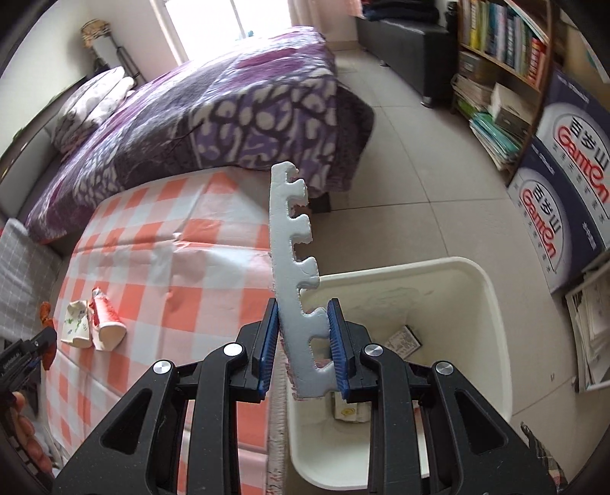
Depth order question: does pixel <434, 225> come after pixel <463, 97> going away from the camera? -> No.
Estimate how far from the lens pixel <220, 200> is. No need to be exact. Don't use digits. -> Thirty-four centimetres.
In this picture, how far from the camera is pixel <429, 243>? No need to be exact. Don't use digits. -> Fifty-one centimetres.
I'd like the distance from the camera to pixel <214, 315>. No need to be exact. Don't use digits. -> Twenty-four centimetres.
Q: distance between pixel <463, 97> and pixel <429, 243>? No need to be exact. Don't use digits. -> Sixty-eight centimetres.
